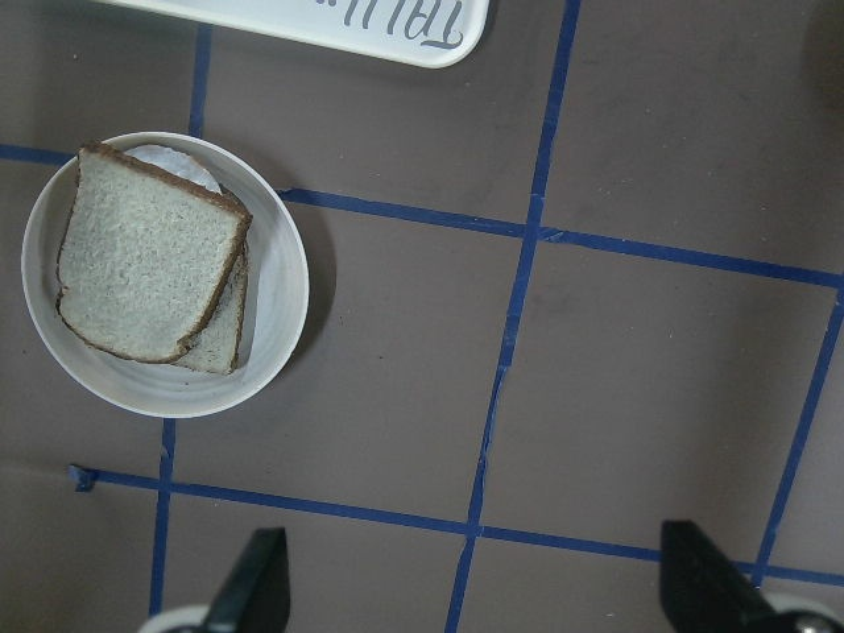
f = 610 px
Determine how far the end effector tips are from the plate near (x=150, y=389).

Close to 36 centimetres.

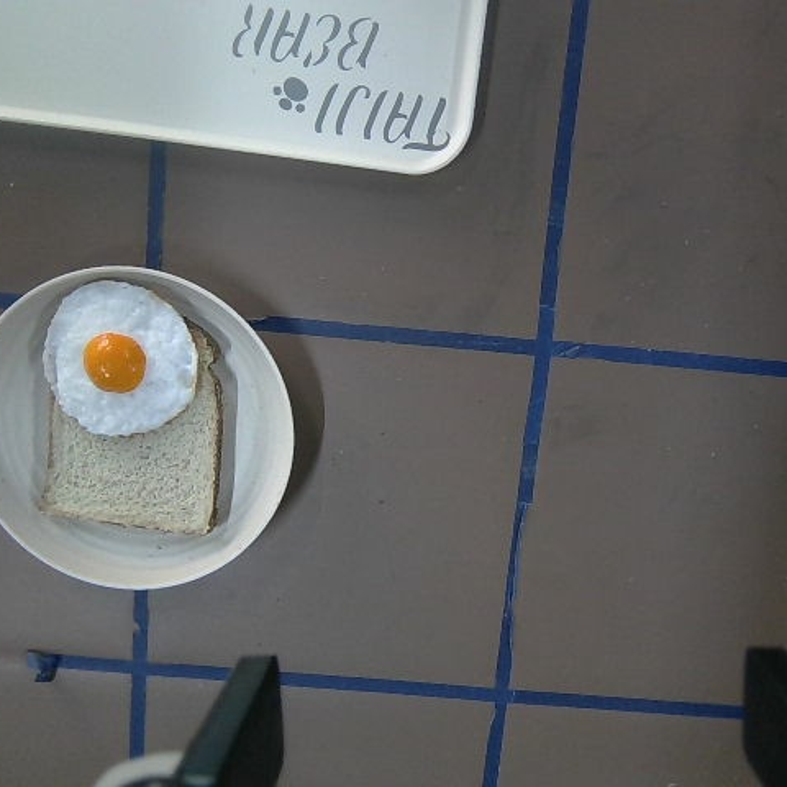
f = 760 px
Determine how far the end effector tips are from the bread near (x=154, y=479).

Close to 37 centimetres.

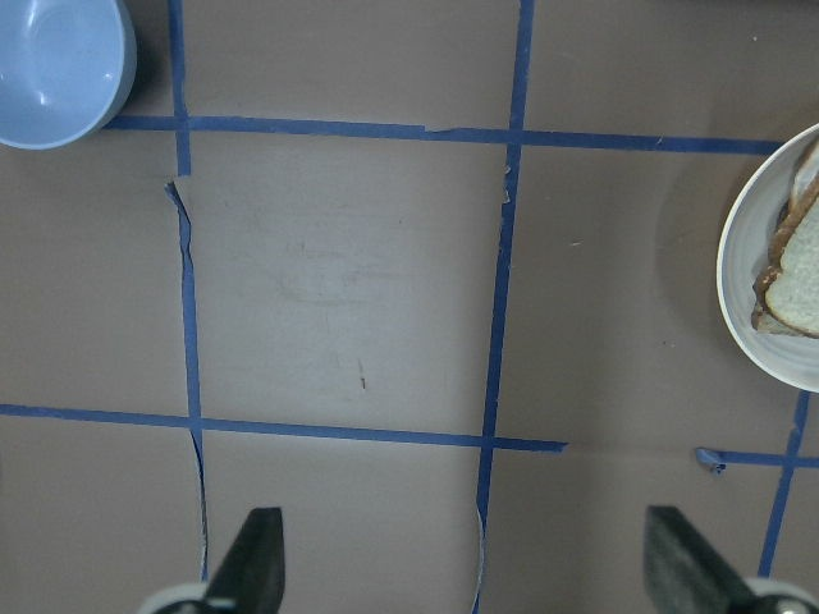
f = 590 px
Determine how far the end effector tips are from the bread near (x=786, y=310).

Close to 36 centimetres.

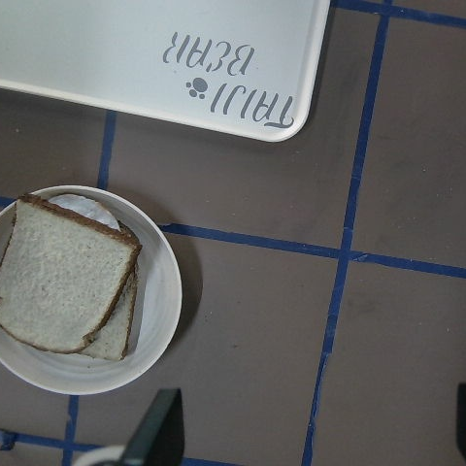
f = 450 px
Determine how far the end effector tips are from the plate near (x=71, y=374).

Close to 37 centimetres.

